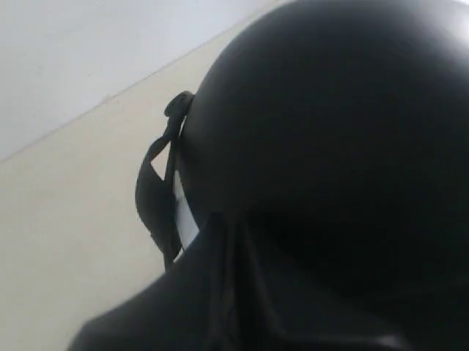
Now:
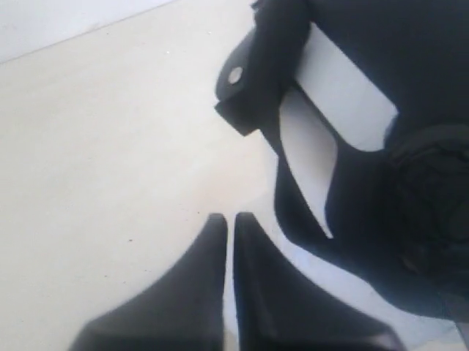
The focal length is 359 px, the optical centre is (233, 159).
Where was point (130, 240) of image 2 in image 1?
hidden
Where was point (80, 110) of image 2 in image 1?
[93, 178]
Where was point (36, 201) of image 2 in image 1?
[59, 272]
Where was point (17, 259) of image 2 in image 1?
[46, 330]
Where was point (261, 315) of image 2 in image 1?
on the gripper
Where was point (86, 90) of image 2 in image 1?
[98, 158]
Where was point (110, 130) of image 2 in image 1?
[121, 193]
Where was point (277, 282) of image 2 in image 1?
on the gripper
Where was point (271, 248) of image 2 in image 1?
on the gripper
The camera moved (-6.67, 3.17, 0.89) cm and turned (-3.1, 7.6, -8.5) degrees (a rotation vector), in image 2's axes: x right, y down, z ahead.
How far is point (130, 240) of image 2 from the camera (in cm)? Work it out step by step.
In image 1: hidden, so can't triangulate
Estimated depth ≈ 42.5 cm
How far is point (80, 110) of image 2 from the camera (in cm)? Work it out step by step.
In image 1: (93, 178)
Lens distortion: small
Corrected for the turn = (93, 178) rotated by (3.1, -7.6, 8.5) degrees = (35, 133)
Parallax in x = 35 - 80 = -45 px
Pixels from centre = 35 - 233 = -198 px
Depth = (focal length × move right - pixels from centre × move ahead) / parallax = (359 × (-6.67) - (-198) × 0.89) / (-45) = (-2394.53 - (-176.22)) / (-45) = -2218.31 / (-45) = 49.3 cm
